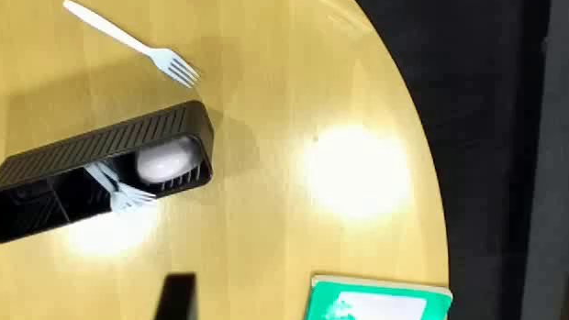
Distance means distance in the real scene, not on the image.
**Question:** Report the point-to-point distance between point <522, 279> and point <219, 185>.
**Answer:** about 39.9 inches

**Question:** Point <259, 291> vs point <299, 73>: is the first one nearer the camera? (Y/N)
**Answer:** N

**Question:** In this picture, how far from the camera is point <141, 253>?
**Answer:** about 34.7 inches

**Question:** I want to know how far point <219, 185> is from the camera.
**Answer:** about 33.6 inches

**Question:** Does the gap between the lens and point <497, 140> exceed 100 inches? (Y/N)
**Answer:** N

**Question:** How far is point <522, 279> from me, looking through this camera?
**Answer:** about 62.8 inches

**Question:** distance from camera to point <417, 98>?
**Answer:** about 55.2 inches

